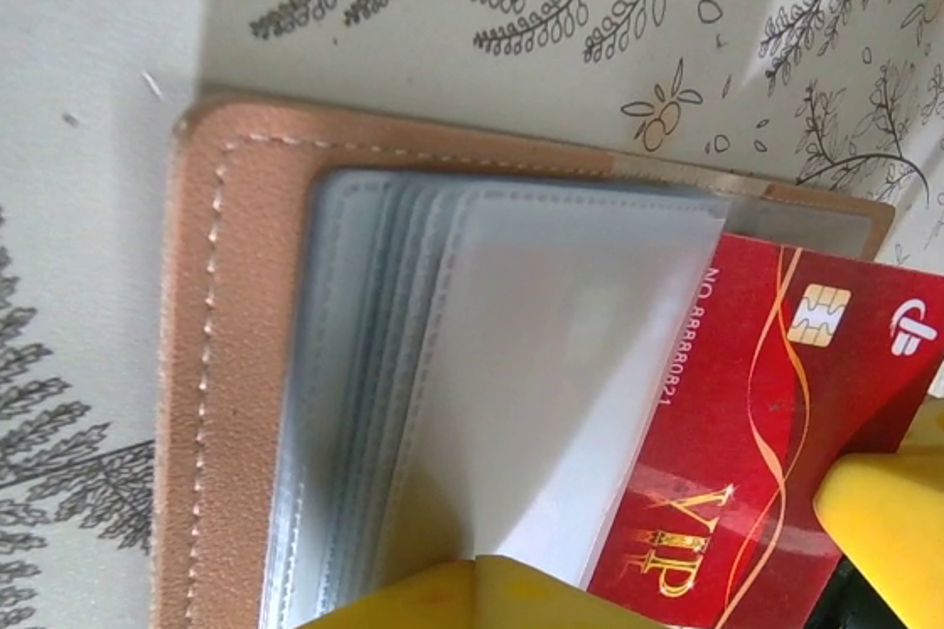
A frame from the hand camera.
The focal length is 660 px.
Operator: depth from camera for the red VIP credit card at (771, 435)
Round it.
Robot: 5 in
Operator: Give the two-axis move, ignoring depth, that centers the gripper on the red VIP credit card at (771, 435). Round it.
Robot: right 2 in, up 0 in
